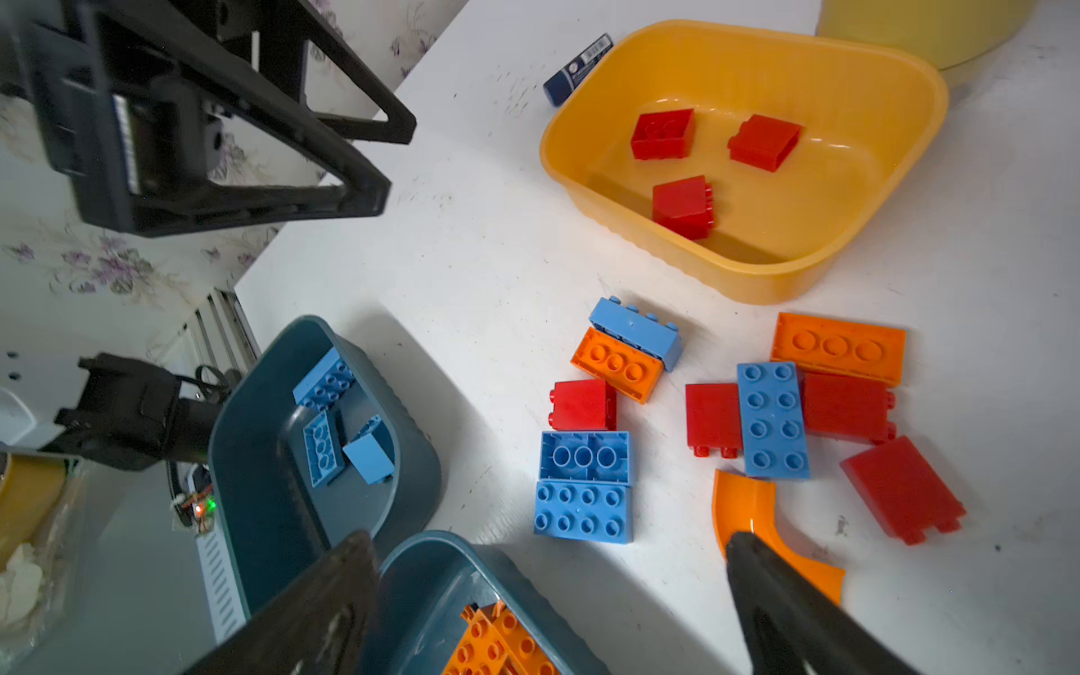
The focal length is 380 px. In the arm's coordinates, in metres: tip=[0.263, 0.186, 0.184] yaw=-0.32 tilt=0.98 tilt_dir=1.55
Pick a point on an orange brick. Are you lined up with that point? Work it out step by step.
Orange brick: pixel (827, 345)
Where the gripper would land if lowered straight down: (654, 535)
Gap right in the picture: about 0.119 m
Gap up in the picture: about 0.098 m
Picture right, in the arm's axes = (cos(yaw), sin(yaw)) = (cos(-0.32), sin(-0.32)) = (0.949, -0.315)
Picture up, in the arm's axes = (-sin(yaw), cos(yaw)) = (0.315, 0.949)
Move = gap right * picture right + gap up * picture up = 0.119 * (0.949, -0.315) + 0.098 * (0.315, 0.949) = (0.144, 0.056) m
Goal = tip + move = (0.263, 0.186) + (0.144, 0.056) = (0.407, 0.242) m
Length of the move = sqrt(0.144^2 + 0.056^2) = 0.155 m
Lined up (within 0.02 m)? 0.155 >= 0.02, so no
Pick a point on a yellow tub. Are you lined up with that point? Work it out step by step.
Yellow tub: pixel (868, 97)
Where the gripper would land if lowered straight down: (654, 535)
Gap right in the picture: about 0.175 m
Gap up in the picture: about 0.239 m
Picture right, in the arm's axes = (cos(yaw), sin(yaw)) = (cos(-0.32), sin(-0.32)) = (0.949, -0.315)
Picture up, in the arm's axes = (-sin(yaw), cos(yaw)) = (0.315, 0.949)
Move = gap right * picture right + gap up * picture up = 0.175 * (0.949, -0.315) + 0.239 * (0.315, 0.949) = (0.241, 0.172) m
Goal = tip + move = (0.263, 0.186) + (0.241, 0.172) = (0.504, 0.358) m
Length of the move = sqrt(0.241^2 + 0.172^2) = 0.296 m
Lined up (within 0.02 m)? 0.296 >= 0.02, so no
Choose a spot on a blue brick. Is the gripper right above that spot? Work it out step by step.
Blue brick: pixel (770, 404)
Where the gripper would land if lowered straight down: (654, 535)
Gap right in the picture: about 0.080 m
Gap up in the picture: about 0.066 m
Picture right, in the arm's axes = (cos(yaw), sin(yaw)) = (cos(-0.32), sin(-0.32)) = (0.949, -0.315)
Picture up, in the arm's axes = (-sin(yaw), cos(yaw)) = (0.315, 0.949)
Move = gap right * picture right + gap up * picture up = 0.080 * (0.949, -0.315) + 0.066 * (0.315, 0.949) = (0.097, 0.037) m
Goal = tip + move = (0.263, 0.186) + (0.097, 0.037) = (0.360, 0.223) m
Length of the move = sqrt(0.097^2 + 0.037^2) = 0.104 m
Lined up (within 0.02 m)? 0.104 >= 0.02, so no
